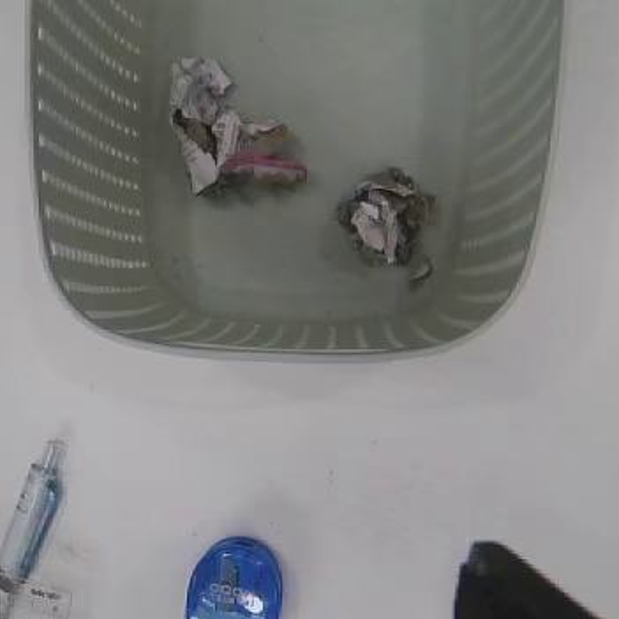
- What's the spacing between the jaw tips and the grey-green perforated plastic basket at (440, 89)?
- about 0.266 meters
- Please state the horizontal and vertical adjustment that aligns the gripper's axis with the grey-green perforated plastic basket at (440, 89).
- right: 0.089 meters and up: 0.040 meters
